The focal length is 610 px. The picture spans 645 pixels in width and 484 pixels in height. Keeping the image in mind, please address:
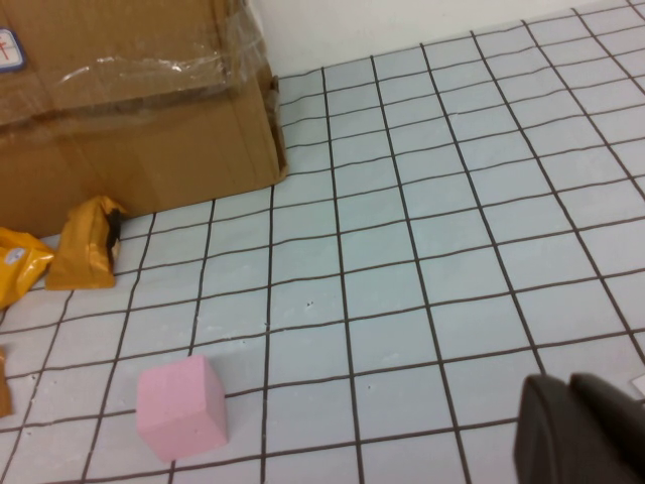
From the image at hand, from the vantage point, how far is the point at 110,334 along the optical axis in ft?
1.378

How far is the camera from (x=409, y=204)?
1.528 ft

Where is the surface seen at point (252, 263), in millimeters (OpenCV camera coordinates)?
(-50, 6, 446)

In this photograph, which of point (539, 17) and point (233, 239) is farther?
point (539, 17)

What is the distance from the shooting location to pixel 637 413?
98 mm

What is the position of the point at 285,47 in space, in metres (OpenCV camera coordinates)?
(-0.035, -0.212, 0.628)

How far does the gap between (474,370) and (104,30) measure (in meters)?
0.301

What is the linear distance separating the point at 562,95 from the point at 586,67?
5.2cm

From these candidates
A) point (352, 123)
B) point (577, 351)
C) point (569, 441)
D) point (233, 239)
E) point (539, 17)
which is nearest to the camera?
point (569, 441)

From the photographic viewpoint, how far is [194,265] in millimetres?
456

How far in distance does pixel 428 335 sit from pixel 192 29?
9.48 inches

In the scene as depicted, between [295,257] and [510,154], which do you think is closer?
[295,257]

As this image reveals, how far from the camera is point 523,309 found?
0.378 metres

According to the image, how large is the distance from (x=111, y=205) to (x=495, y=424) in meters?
0.318

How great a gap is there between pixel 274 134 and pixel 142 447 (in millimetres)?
262

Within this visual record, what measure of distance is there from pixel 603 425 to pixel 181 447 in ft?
0.915

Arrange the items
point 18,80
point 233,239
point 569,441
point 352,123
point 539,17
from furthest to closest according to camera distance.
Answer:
point 539,17, point 352,123, point 233,239, point 18,80, point 569,441

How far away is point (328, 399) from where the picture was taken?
13.91 inches

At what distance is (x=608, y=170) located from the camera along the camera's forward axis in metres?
0.456

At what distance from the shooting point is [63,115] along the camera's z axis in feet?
1.364

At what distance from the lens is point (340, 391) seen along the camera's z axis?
356mm

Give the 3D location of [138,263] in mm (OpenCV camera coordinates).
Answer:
(-138, 6, 468)
